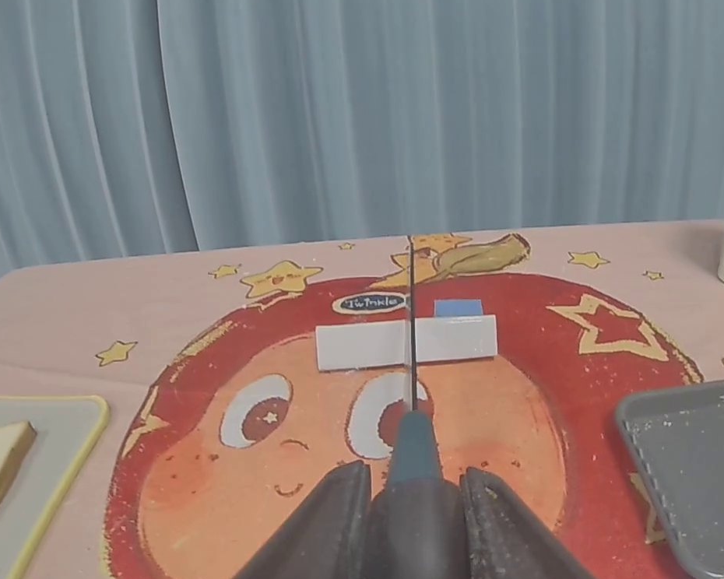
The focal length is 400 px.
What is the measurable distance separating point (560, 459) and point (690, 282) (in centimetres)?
24.1

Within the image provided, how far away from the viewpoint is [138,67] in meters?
0.819

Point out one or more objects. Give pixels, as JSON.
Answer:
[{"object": "knife", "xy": [413, 447]}]

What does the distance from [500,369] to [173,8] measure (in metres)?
0.977

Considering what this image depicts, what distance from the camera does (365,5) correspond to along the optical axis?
709mm

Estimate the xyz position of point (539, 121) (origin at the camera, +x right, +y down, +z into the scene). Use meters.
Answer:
(0.366, -0.354, 0.751)

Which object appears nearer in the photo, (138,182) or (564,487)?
(564,487)

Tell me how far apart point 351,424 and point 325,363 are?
5.1cm

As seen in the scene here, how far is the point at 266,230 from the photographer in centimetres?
97.0

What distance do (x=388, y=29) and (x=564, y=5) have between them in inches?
14.40

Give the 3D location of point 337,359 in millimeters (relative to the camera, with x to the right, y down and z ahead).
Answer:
(-16, 45, 257)

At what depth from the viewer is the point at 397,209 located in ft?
2.951

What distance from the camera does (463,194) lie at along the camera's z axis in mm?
854

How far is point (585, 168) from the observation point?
2.536ft

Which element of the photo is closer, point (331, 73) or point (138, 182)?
point (331, 73)

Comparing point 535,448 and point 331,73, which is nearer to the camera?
point 535,448

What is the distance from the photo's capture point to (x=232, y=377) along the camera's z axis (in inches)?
10.66

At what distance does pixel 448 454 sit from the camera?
0.619 ft
